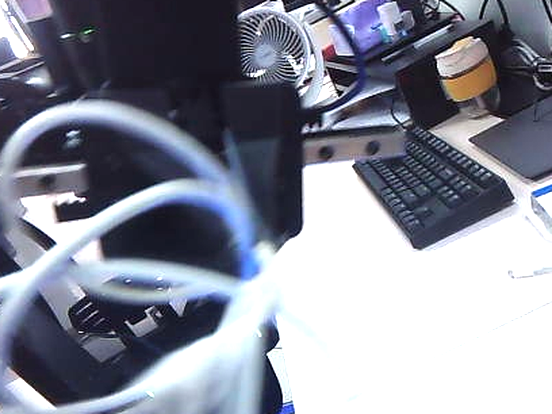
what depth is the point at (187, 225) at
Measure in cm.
Somewhere near 20.0 cm.
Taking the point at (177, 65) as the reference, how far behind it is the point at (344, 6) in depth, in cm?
125.9 cm farther.
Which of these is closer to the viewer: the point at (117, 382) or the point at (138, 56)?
The point at (138, 56) sits closer.
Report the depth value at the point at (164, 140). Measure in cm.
Around 19.4 cm.
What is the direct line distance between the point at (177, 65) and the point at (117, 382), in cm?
It comes to 35.2 cm.
